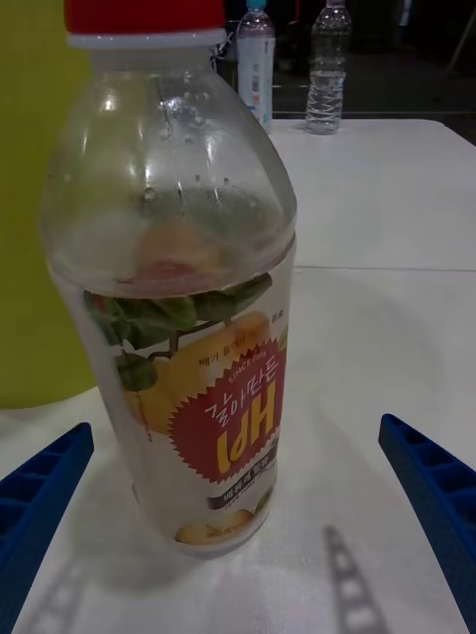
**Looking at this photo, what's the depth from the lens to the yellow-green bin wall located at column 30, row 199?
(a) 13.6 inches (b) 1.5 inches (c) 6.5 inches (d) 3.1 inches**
(c) 6.5 inches

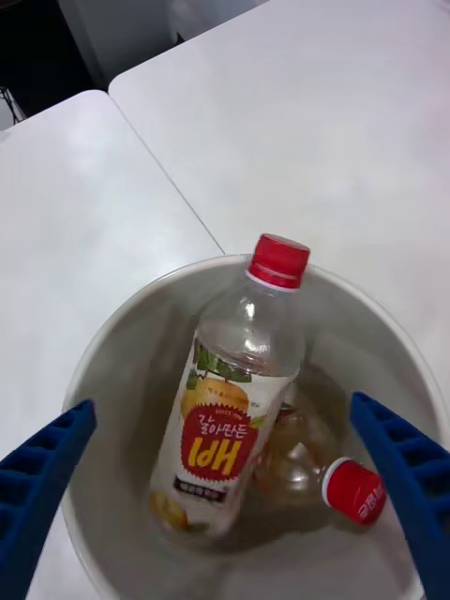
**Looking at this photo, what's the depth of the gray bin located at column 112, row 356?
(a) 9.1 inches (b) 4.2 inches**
(a) 9.1 inches

